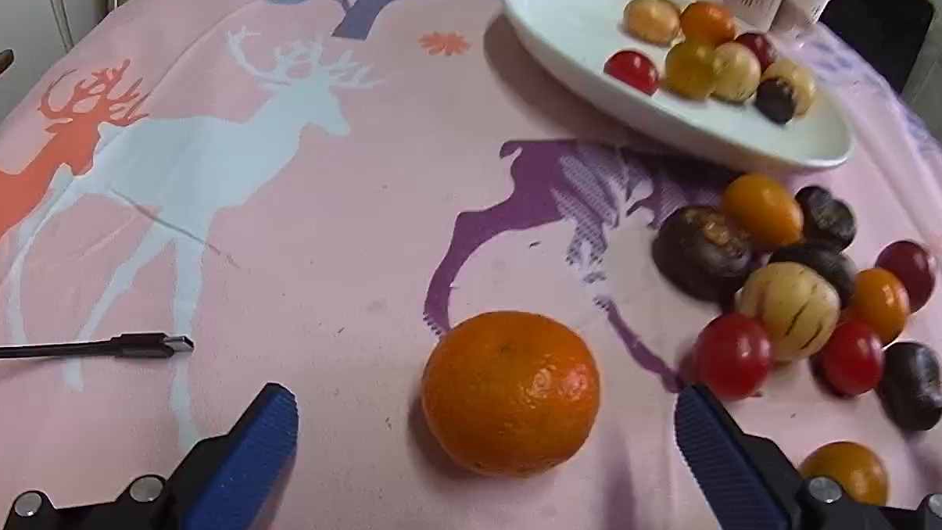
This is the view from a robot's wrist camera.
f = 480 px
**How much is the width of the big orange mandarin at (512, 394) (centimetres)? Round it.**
4 centimetres

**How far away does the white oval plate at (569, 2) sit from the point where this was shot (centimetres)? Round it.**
33 centimetres

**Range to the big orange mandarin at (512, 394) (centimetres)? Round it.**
11 centimetres

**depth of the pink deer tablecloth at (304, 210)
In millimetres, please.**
176 millimetres

